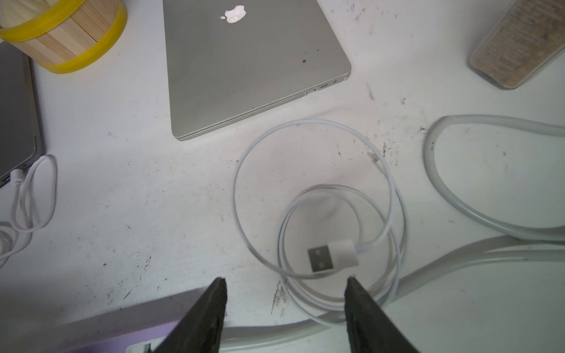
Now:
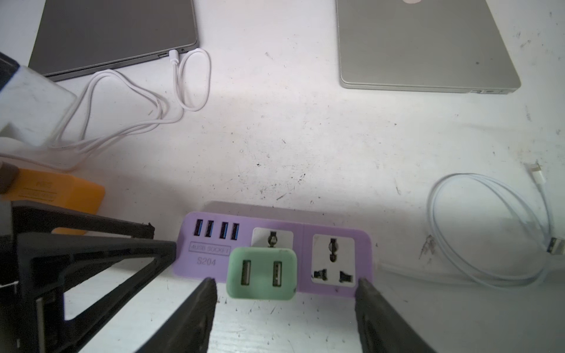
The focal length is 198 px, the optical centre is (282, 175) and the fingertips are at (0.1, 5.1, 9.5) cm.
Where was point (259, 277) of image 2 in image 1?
out of view
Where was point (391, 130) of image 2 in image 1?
[234, 169]
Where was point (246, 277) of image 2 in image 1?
out of view
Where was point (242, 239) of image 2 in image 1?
out of view
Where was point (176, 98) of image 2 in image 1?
[18, 223]
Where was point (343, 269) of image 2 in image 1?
out of view
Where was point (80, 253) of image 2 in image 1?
out of view
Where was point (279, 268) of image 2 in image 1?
out of view
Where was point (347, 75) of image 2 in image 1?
[177, 130]
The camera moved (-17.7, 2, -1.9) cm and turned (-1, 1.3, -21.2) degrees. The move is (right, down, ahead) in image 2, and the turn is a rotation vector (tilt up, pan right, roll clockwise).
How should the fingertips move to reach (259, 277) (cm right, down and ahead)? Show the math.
Match in image 1: out of view, so can't triangulate
Depth by eye ≈ 11.5 cm
Right of the camera ≈ -1.3 cm
Down from the camera ≈ 5.5 cm
From the fingertips = (right, down, depth) − fingertips = (-1.3, 5.5, 11.5) − (0.1, 5.1, 9.5) = (-1.4, 0.4, 2.0) cm
Between the fingers? no
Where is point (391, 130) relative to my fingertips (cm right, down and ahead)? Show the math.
Match in image 1: (234, 169)
Lens distortion: small
Corrected for the turn = (234, 169) rotated by (1, -1.3, 21.2) degrees = (235, 148)
Disparity in x = 235 − 391 = -156 px
Pixels from centre = 235 − 282 = -47 px
Depth = (focal length × move right − pixels from centre × move ahead) ÷ disparity = (198 × (-17.7) − (-47) × (-1.9)) ÷ (-156) = (-3504.6 − 89.3) ÷ (-156) = -3593.9 ÷ (-156) = 23.0 cm
Right of the camera ≈ 12.7 cm
Down from the camera ≈ -4.9 cm
From the fingertips = (right, down, depth) − fingertips = (12.7, -4.9, 23.0) − (0.1, 5.1, 9.5) = (12.6, -10.0, 13.5) cm
Between the fingers? no
